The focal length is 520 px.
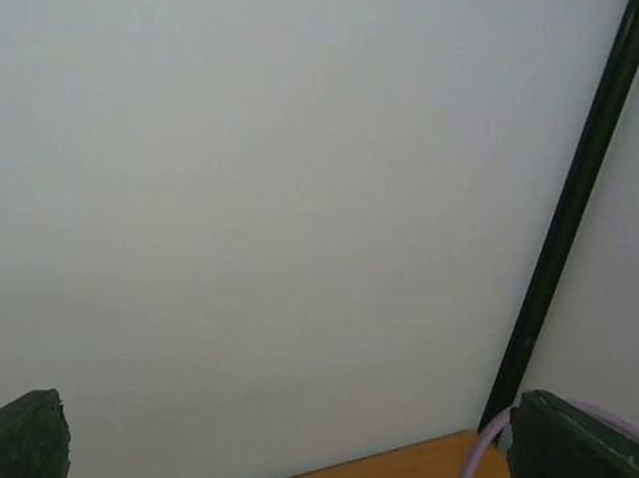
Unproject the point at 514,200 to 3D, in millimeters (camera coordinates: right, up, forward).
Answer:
(285, 57, 776)

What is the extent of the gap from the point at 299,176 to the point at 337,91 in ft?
0.332

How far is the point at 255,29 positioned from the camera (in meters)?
0.488

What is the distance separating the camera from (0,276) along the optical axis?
0.455 m

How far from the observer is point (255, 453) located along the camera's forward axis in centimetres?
70.6

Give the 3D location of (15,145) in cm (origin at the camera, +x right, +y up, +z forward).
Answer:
(-26.1, 8.1, 42.1)

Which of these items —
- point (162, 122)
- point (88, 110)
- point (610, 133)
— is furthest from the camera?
point (610, 133)

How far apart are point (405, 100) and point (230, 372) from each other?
389mm

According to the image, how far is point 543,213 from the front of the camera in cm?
82.1

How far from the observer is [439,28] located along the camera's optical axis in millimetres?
594

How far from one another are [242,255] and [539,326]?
55.7cm

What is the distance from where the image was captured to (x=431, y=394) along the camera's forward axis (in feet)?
2.801

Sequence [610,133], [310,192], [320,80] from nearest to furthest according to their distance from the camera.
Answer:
[320,80] → [310,192] → [610,133]

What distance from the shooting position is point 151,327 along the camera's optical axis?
55.4cm

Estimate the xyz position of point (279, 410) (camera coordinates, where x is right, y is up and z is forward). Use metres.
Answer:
(-0.055, -0.232, 0.696)

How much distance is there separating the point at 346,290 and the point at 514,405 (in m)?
0.459

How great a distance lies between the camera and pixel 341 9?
0.524 metres

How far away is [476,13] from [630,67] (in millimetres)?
275

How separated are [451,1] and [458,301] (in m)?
0.423

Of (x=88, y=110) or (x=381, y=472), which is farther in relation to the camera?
(x=381, y=472)

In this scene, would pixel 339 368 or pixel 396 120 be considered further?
pixel 339 368

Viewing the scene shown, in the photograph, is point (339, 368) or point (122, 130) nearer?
point (122, 130)

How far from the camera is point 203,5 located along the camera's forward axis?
17.92 inches
